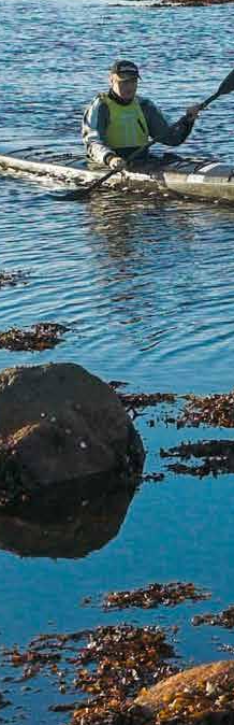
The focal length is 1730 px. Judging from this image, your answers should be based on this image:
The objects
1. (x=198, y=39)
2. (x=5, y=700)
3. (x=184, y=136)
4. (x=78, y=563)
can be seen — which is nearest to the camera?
(x=5, y=700)

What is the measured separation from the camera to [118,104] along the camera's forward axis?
23.0 m

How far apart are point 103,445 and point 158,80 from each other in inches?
948

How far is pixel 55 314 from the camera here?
55.6 feet

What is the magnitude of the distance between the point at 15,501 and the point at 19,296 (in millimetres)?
6172

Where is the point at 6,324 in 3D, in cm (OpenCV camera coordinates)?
(-104, -36, 1639)

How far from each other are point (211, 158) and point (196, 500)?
14.5m

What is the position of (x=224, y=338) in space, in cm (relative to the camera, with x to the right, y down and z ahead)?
(99, -22, 1587)

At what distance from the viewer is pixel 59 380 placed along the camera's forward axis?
1213cm

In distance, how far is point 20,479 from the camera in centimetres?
1192

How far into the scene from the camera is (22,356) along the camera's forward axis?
15171 mm

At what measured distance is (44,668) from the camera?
9055 millimetres

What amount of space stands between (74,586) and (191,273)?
8913 millimetres

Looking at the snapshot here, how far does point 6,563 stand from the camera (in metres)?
10.8

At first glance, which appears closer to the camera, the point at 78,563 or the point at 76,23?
the point at 78,563

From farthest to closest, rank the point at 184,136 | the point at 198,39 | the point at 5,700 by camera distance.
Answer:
the point at 198,39 > the point at 184,136 > the point at 5,700

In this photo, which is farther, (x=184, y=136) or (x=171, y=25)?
(x=171, y=25)

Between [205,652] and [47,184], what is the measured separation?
52.2 ft

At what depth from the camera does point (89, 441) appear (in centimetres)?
1202

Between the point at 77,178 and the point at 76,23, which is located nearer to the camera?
the point at 77,178

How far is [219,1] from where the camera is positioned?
2283 inches

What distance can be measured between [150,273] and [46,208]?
15.1 feet

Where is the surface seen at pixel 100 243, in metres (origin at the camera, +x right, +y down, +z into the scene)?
(-0.20, -1.43, 20.80)
